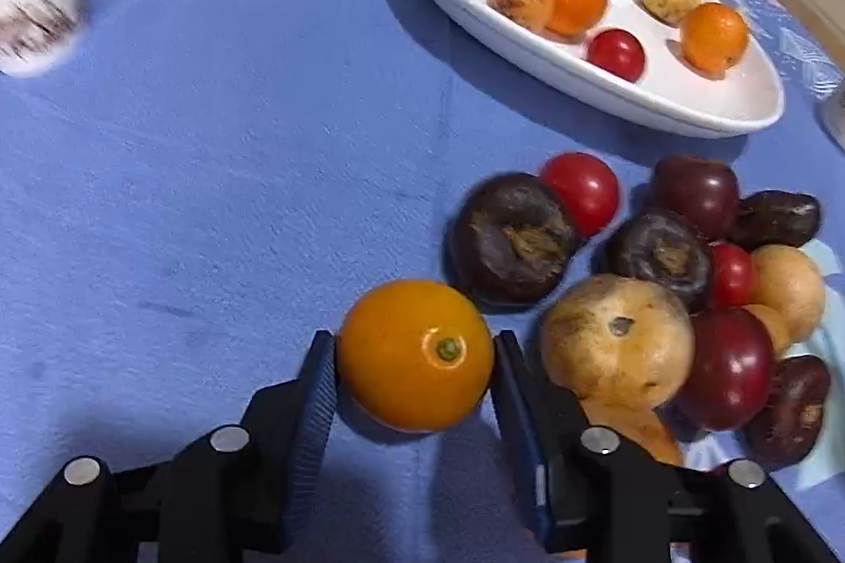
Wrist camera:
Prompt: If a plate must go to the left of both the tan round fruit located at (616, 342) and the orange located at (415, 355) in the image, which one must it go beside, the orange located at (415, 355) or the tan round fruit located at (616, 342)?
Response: The orange

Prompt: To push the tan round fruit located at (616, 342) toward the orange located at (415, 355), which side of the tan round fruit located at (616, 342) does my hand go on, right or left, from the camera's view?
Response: Right

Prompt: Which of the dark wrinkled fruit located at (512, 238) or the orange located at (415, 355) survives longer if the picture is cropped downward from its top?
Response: The orange

